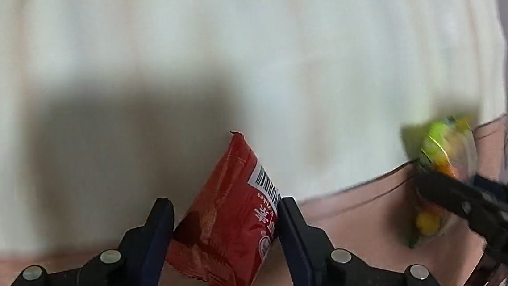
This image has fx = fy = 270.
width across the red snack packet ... 32 millimeters
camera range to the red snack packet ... 86 millimeters
